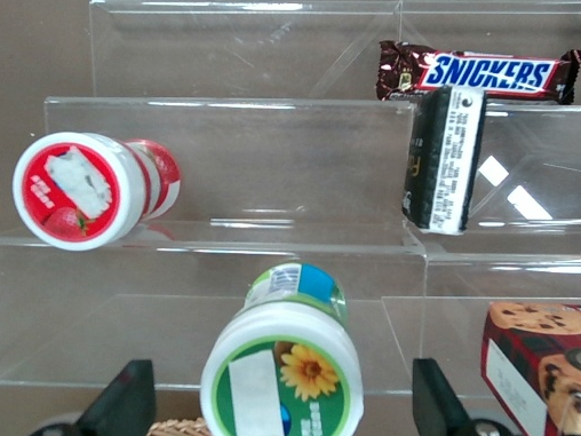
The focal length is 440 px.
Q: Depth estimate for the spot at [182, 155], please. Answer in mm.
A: 371 millimetres.
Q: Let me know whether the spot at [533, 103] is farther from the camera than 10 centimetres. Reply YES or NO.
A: YES
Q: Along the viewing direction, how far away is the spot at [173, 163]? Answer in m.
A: The depth is 0.278 metres.
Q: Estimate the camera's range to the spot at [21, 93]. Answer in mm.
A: Depth: 375 millimetres.
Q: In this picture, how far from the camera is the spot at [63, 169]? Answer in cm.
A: Around 20.2 centimetres.
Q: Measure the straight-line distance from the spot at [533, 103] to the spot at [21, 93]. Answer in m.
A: Estimated: 0.407 metres.
